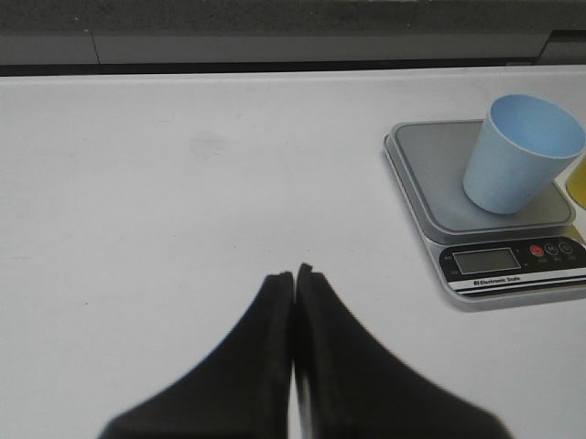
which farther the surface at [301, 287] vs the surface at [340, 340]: The surface at [301, 287].
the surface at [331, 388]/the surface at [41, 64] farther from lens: The surface at [41, 64].
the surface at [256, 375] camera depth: 0.070 meters.
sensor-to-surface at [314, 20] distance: 0.532 meters.
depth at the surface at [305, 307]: 0.100 meters.
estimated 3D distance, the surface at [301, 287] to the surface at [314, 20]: 0.481 meters.
